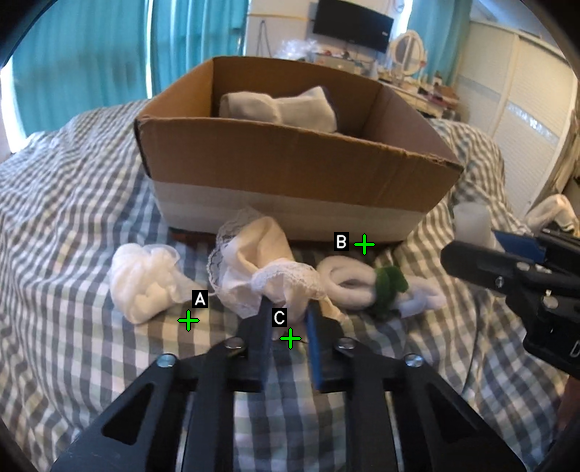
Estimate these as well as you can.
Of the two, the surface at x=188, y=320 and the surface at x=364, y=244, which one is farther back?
The surface at x=364, y=244 is more distant.
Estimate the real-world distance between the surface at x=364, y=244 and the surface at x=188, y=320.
About 14.5 centimeters, straight-line.
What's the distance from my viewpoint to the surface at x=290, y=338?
12.0 centimeters.
